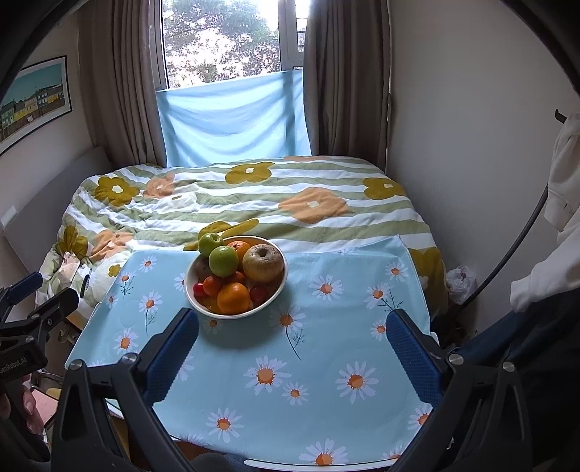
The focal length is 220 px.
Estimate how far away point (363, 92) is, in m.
1.120
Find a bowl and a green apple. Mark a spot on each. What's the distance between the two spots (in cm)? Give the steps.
Bowl: pixel (274, 287), depth ≈ 38.7 cm
Green apple: pixel (224, 261), depth ≈ 36.3 cm
Offset in the image plane ≈ 9.6 cm
Depth offset = 38.7 - 36.3 = 2.4 cm
Total distance = √(offset in the image plane² + depth offset²) = √(9.6² + 2.4²) = 9.9 cm
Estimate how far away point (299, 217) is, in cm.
84.5
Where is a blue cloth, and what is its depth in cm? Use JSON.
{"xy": [244, 118], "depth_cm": 136.5}
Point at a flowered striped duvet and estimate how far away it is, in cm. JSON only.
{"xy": [321, 203], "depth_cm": 91.5}
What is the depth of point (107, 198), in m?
0.928
